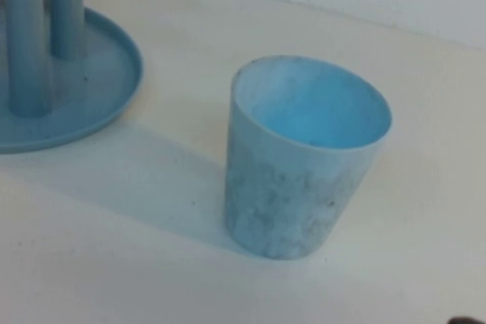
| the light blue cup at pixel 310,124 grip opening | 68mm |
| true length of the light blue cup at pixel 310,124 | 105mm |
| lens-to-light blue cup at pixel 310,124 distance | 331mm |
